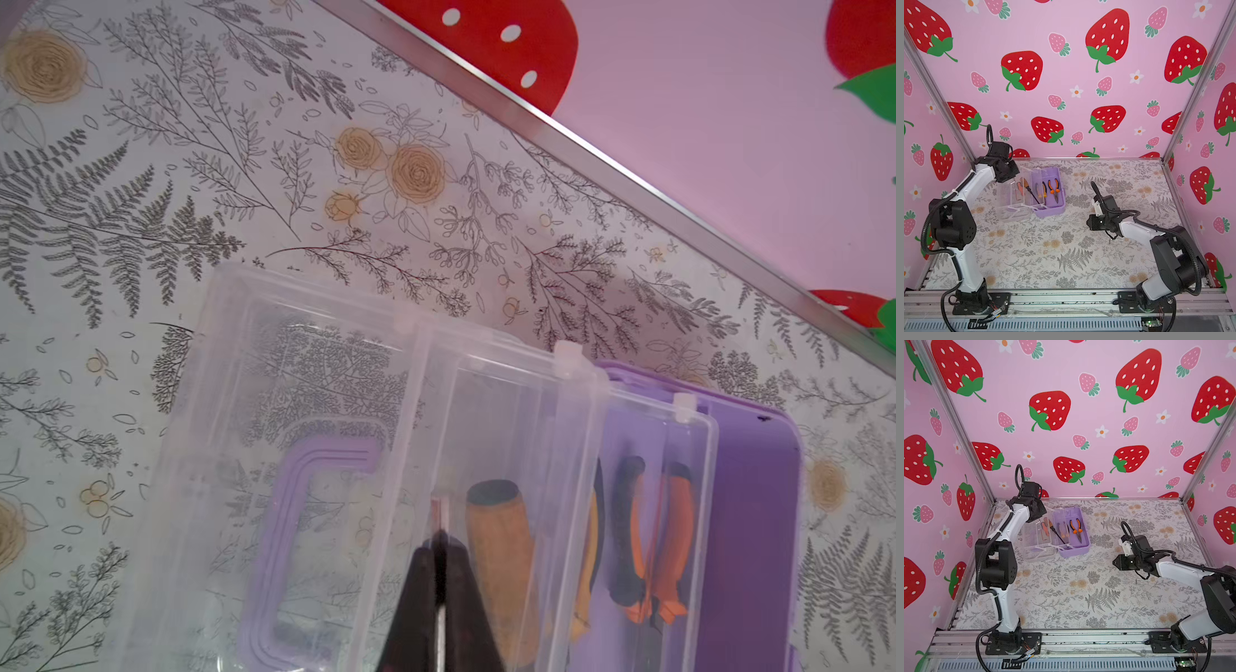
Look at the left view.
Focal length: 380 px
<question>Camera distance of the spot at pixel (693,202)?
A. 0.198 m
B. 0.538 m
C. 0.120 m
D. 0.326 m</question>
<answer>D</answer>
<question>Camera-to-purple handle at (279,524) range?
A. 0.936 m
B. 1.956 m
C. 0.448 m
D. 0.215 m</question>
<answer>D</answer>
<question>Is the distance from the camera to the spot at pixel (871,239) smaller than the distance from the camera to the spot at pixel (298,592)?
A. No
B. Yes</question>
<answer>A</answer>
